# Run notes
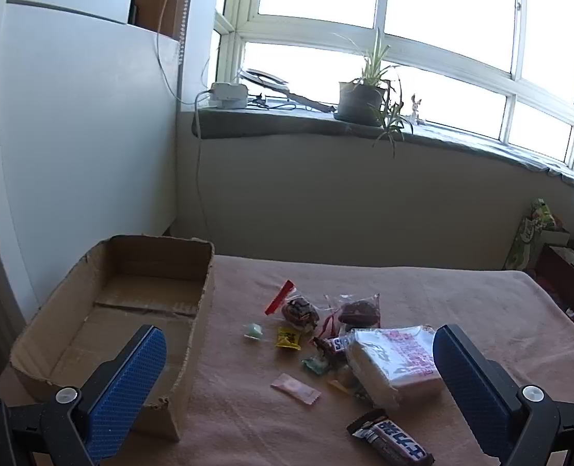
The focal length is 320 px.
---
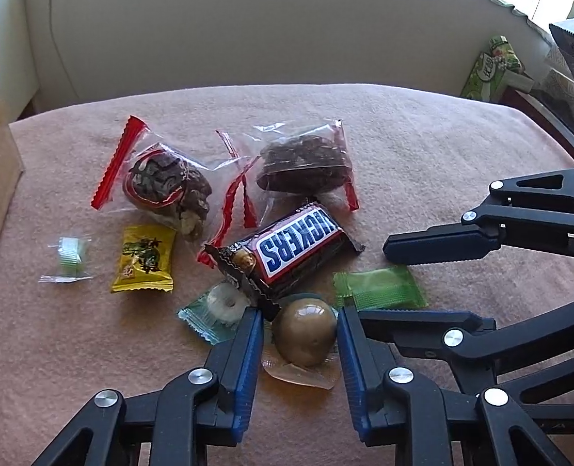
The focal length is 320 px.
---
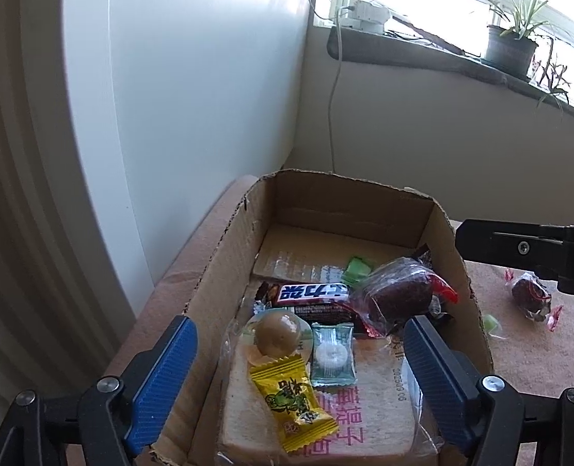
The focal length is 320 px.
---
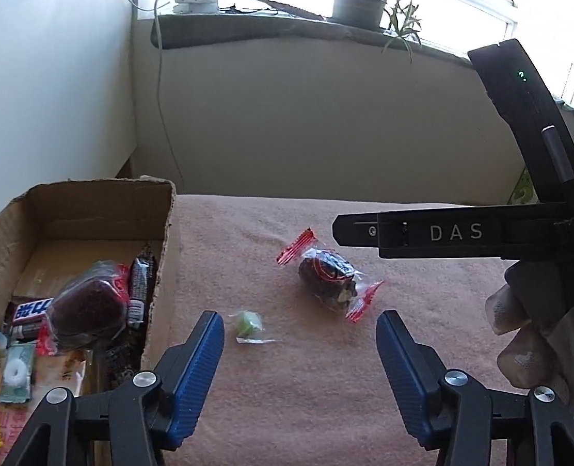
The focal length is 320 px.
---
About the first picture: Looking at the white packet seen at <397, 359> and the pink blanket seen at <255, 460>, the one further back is the white packet.
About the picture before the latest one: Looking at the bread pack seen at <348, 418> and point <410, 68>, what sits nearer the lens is the bread pack seen at <348, 418>.
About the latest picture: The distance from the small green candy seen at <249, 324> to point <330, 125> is 61.3cm.
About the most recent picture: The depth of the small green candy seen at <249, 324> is 20.9cm.
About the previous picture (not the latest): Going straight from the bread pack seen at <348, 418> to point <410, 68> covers 71.4cm.
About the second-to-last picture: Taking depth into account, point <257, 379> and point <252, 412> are 1.9cm apart.
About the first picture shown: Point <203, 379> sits 28.9cm from the camera.
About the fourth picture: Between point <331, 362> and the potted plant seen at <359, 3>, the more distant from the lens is the potted plant seen at <359, 3>.
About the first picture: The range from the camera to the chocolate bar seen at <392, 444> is 21.5cm.
